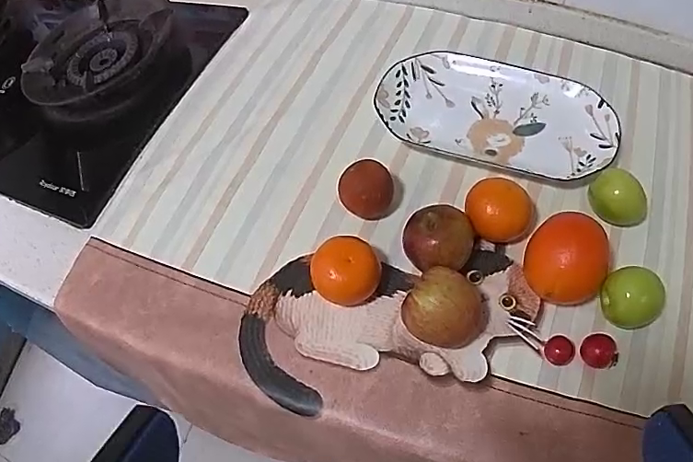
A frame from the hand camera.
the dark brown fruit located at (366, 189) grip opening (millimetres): 62
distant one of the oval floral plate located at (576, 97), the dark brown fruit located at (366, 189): oval floral plate
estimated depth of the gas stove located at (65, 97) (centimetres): 65.5
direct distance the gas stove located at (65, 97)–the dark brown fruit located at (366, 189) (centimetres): 47.0
